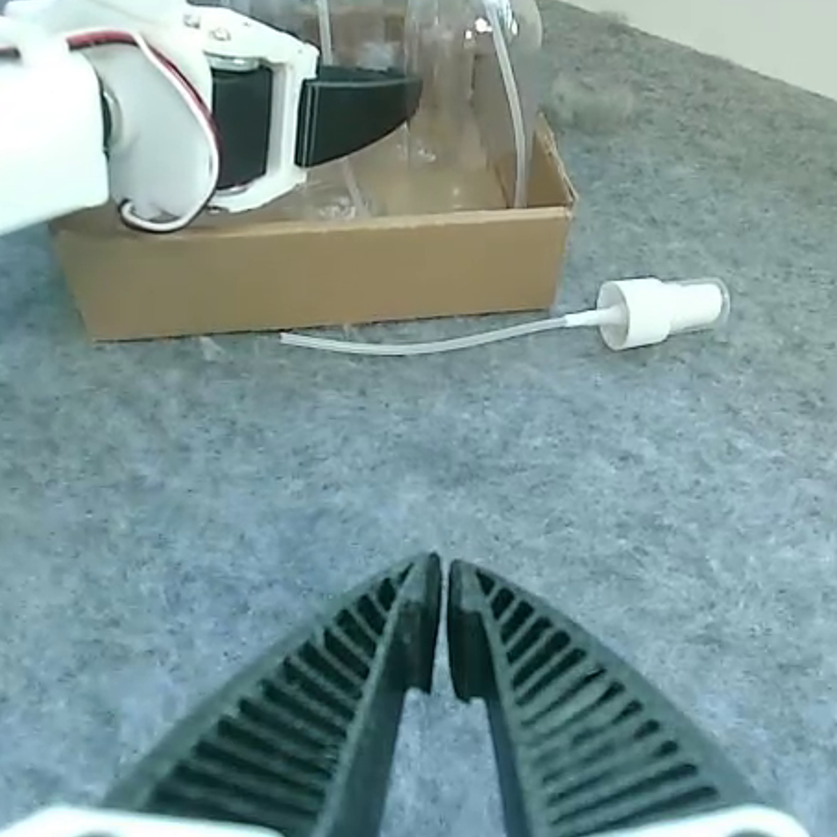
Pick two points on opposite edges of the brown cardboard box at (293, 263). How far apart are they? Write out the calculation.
Physical size ≈ 15.2 cm
Endpoints: (79, 305), (574, 210)
Size in the image = √((574 − 79)² + (305 − 210)²) = 504 px
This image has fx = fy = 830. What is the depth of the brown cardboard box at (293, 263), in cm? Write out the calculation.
Distance from the camera = focal length × physical size ÷ size in the image = 830 × 15.2 ÷ 504 = 25.0 cm
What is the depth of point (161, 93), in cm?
19.9
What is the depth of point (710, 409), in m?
0.269
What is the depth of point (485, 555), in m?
0.225
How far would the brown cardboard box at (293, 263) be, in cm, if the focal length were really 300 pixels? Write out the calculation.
Distance from the camera = focal length × physical size ÷ size in the image = 300 × 15.2 ÷ 504 = 9.0 cm
